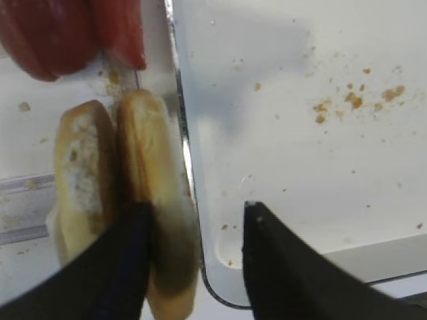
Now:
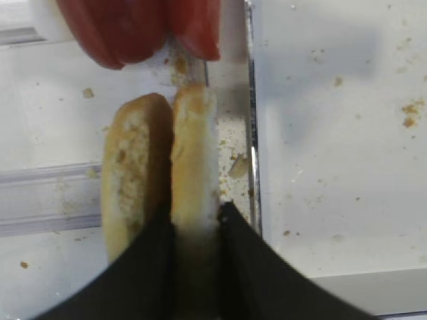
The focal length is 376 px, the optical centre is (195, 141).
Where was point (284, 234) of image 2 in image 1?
[222, 228]
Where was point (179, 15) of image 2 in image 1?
[106, 29]
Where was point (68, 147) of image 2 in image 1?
[5, 160]
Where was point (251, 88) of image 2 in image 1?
[180, 94]
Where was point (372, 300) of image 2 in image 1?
hidden
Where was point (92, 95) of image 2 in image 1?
[29, 109]
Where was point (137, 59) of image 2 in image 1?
[70, 70]
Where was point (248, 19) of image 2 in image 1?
[172, 33]
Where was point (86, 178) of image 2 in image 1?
[26, 190]
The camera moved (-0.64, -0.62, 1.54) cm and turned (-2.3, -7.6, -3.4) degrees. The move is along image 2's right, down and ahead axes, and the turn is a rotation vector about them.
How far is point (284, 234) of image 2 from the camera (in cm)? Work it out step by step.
Match in image 1: (222, 228)
Lens distortion: small
Without the rotation = (222, 228) rotated by (2.3, 7.6, 3.4) degrees = (268, 217)
Disparity in y = 217 - 234 = -17 px
Pixels from centre = 217 - 141 = 76 px
Depth = (focal length * move down - pixels from centre * move ahead) / disparity = (376 * (-0.62) - 76 * 1.54) / (-17) = (-233.12 - 117.04) / (-17) = -350.16 / (-17) = 20.6 cm
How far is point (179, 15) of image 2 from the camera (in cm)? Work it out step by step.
Match in image 1: (106, 29)
Lens distortion: small
Without the rotation = (106, 29) rotated by (2.3, 7.6, 3.4) degrees = (164, 11)
Disparity in x = 164 - 179 = -15 px
Pixels from centre = 164 - 195 = -31 px
Depth = (focal length * move right - pixels from centre * move ahead) / disparity = (376 * (-0.64) - (-31) * 1.54) / (-15) = (-240.64 - (-47.74)) / (-15) = -192.9 / (-15) = 12.9 cm
